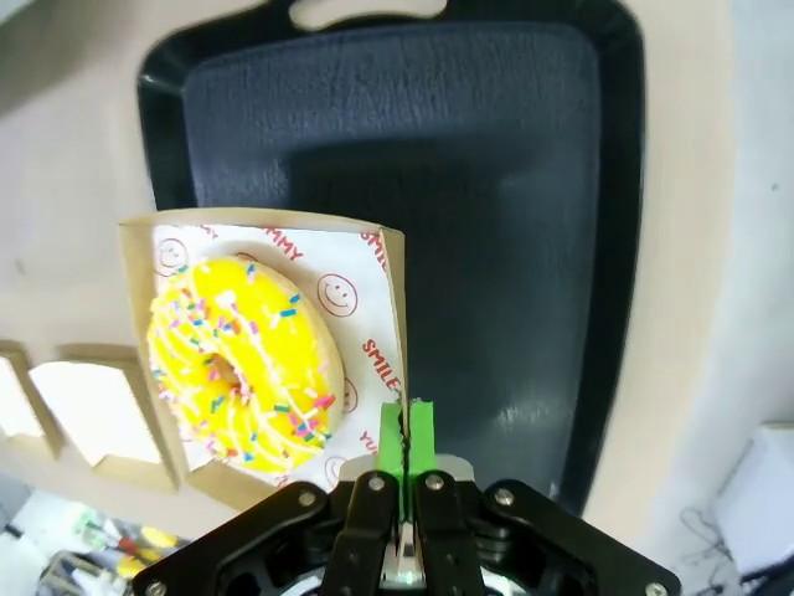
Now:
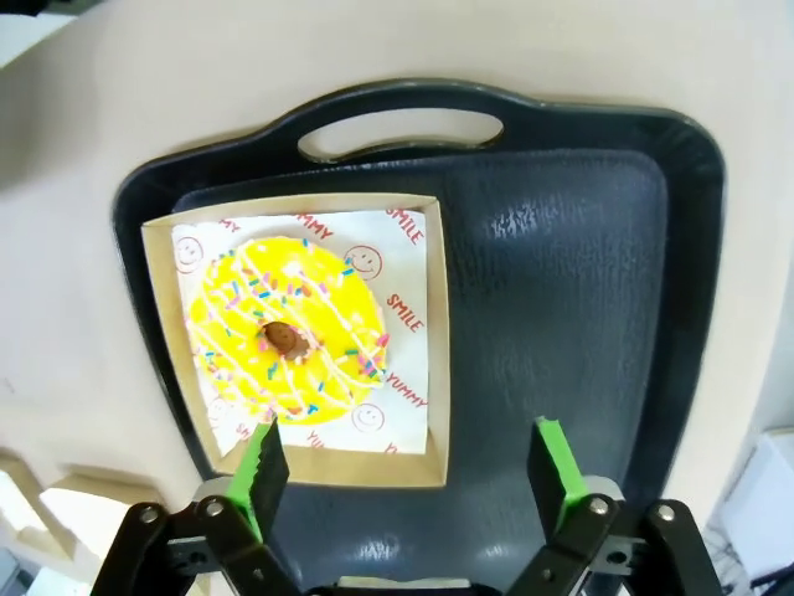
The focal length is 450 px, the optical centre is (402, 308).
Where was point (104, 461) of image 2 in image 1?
[96, 332]
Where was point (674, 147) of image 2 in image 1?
[594, 17]
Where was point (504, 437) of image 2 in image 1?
[458, 289]
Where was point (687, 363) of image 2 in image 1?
[628, 213]
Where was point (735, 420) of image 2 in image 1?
[697, 308]
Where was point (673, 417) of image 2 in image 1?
[621, 274]
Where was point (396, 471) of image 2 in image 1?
hidden
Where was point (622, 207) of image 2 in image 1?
[555, 71]
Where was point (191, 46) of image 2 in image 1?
out of view
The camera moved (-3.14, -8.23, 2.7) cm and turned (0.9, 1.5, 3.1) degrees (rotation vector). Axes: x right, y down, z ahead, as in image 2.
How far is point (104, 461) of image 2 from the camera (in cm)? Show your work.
Match in image 1: (96, 332)
Lens distortion: too large to triangulate
Estimated depth ≈ 29.3 cm
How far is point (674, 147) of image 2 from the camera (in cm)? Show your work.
Match in image 1: (594, 17)
Lens distortion: too large to triangulate
Estimated depth ≈ 16.1 cm
